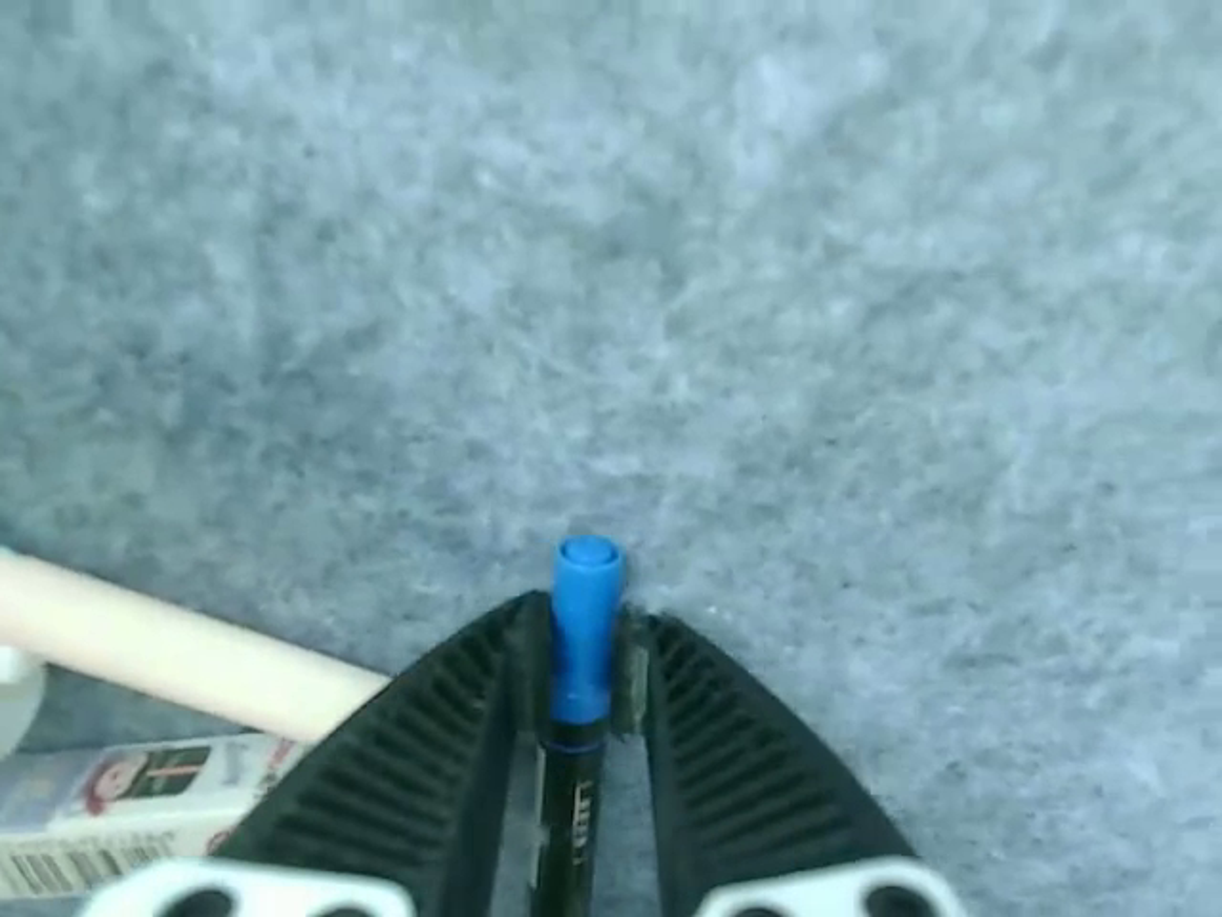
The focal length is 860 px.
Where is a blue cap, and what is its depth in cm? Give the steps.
Pixel: (587, 612)
Edges: (573, 725), (592, 535)
Apparent size = √((592 - 573)² + (725 - 535)²) = 191 px
True size ≈ 2.6 cm
Distance from the camera = focal length · true size / apparent size = 860 · 2.6 / 191 = 11.7 cm
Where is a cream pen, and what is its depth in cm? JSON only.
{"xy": [172, 652], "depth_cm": 11.6}
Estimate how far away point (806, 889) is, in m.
0.075
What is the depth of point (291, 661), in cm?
12.0
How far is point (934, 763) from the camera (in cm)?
13.3
